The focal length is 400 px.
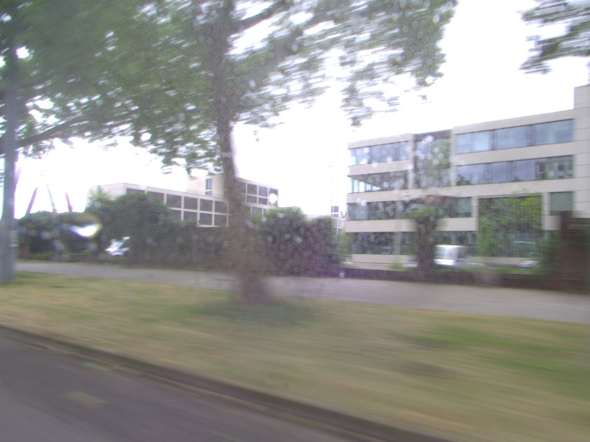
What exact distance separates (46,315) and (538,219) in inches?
1844

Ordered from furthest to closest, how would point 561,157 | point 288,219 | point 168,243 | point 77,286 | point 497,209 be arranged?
point 497,209 > point 561,157 > point 168,243 > point 288,219 > point 77,286

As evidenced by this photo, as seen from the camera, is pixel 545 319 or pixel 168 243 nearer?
pixel 545 319

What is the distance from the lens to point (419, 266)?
14796mm

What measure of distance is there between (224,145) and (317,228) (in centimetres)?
997

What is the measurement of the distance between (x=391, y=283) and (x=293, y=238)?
5848 millimetres

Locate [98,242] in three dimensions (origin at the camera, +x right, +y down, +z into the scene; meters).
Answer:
(-13.50, 1.47, 28.67)

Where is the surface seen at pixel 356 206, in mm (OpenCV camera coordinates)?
(8739, -1890, 55145)

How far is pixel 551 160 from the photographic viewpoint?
42.1 m

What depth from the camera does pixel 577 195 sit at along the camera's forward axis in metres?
39.4

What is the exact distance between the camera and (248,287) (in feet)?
25.5

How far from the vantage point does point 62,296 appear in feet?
35.0

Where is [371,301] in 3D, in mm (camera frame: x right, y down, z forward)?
(2001, 2016, 10134)

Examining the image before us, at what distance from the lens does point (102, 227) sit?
1117 inches

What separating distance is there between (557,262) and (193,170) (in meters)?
19.3

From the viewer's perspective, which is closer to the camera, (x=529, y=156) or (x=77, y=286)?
(x=77, y=286)

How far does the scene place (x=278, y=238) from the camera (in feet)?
62.6

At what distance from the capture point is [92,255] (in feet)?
93.7

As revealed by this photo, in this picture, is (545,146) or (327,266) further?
(545,146)

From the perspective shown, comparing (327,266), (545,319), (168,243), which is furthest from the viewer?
(168,243)

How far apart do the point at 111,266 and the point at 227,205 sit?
18644mm

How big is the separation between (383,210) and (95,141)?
37187mm

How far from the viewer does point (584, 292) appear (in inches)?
456
